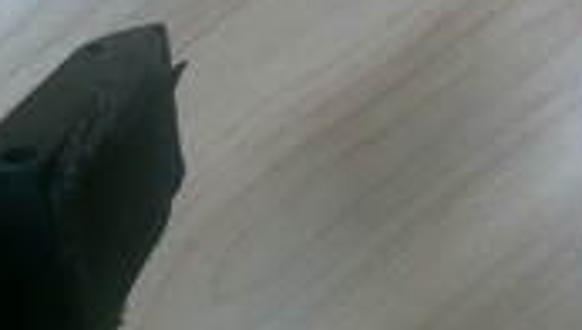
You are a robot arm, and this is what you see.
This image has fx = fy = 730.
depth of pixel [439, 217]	6.3 inches
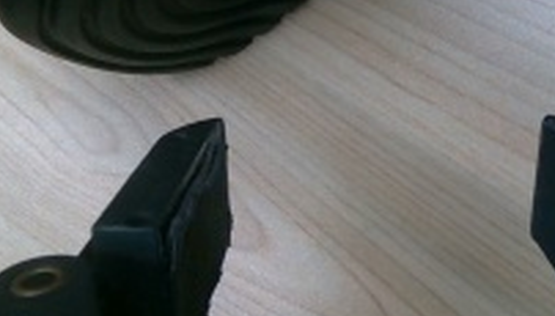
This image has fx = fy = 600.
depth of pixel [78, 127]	7.0 inches
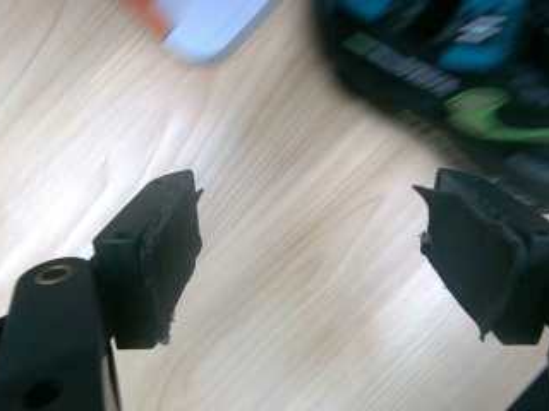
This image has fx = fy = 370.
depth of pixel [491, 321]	3.1 inches
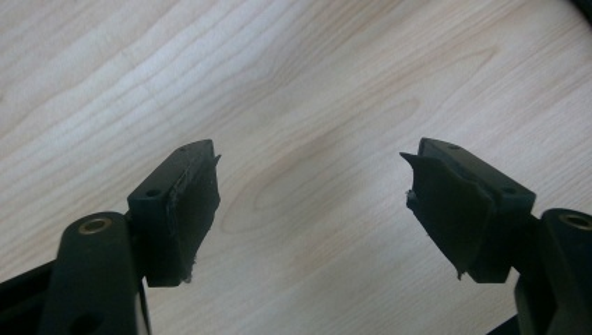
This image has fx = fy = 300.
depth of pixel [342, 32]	6.3 inches
